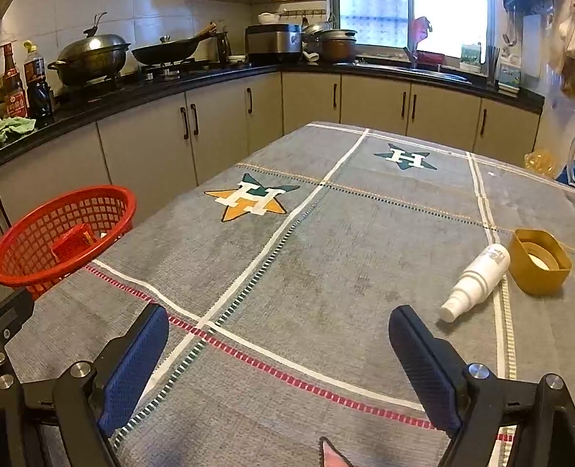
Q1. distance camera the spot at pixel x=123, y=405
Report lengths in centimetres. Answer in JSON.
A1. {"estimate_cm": 6.5}

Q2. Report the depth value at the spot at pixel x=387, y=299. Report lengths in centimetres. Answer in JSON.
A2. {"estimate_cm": 21.1}

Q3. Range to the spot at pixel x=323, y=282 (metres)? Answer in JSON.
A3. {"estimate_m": 0.227}

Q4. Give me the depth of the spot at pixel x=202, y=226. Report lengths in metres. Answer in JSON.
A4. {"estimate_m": 0.285}

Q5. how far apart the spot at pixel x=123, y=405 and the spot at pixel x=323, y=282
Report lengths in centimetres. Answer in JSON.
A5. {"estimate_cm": 17.8}

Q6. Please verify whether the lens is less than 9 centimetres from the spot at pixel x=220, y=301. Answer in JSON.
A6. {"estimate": false}

